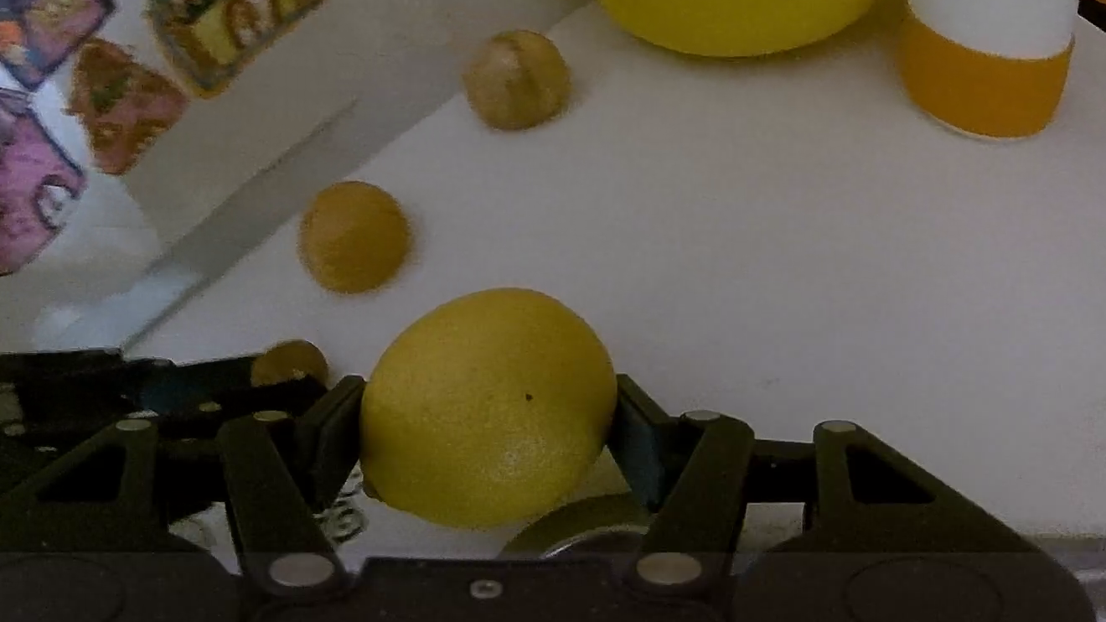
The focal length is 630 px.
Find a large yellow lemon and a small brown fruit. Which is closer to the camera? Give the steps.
Large yellow lemon: at (490, 403), depth ≈ 11.3 cm
Small brown fruit: at (519, 82), depth ≈ 28.0 cm
Depths: 11.3 < 28.0
Answer: large yellow lemon
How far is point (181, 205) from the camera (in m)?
0.267
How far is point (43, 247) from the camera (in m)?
0.235
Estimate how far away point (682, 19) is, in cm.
25.3
